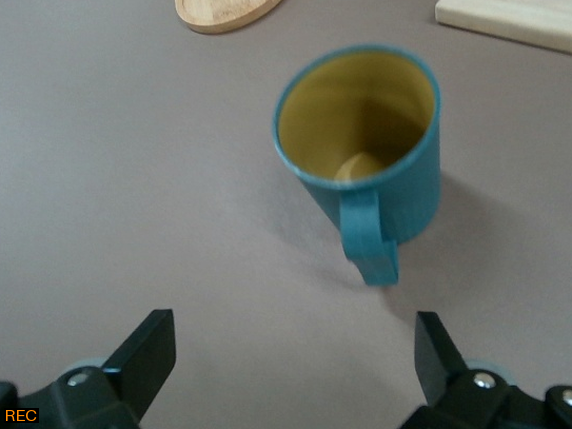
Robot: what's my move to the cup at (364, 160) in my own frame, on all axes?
Right by 4.1 cm, up by 6.5 cm, forward by 12.9 cm.
